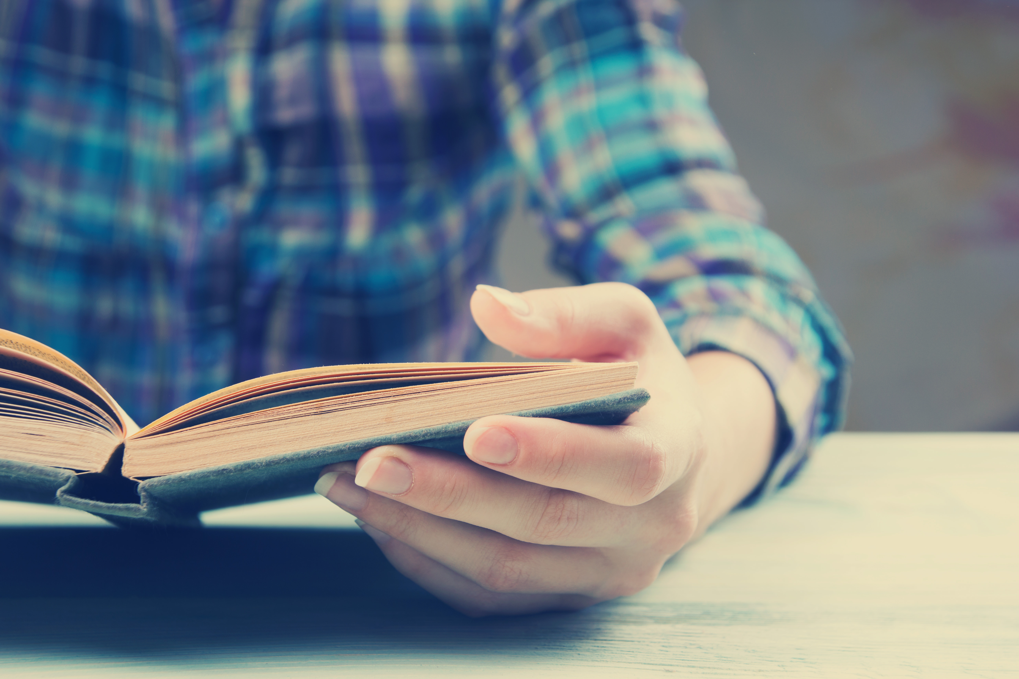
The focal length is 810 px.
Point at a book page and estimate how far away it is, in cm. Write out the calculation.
Location: (364, 415)
Edge pixels: (123, 460), (633, 371)
Span in pixels = sqrt((633 - 123)^2 + (460 - 371)^2) = 518 px
Physical span: about 11.7 cm
Distance = focal length * physical span / span in pixels = 810 * 11.7 / 518 = 18.3 cm
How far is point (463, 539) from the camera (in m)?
0.208
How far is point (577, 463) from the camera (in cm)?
19.1
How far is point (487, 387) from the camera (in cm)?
18.1
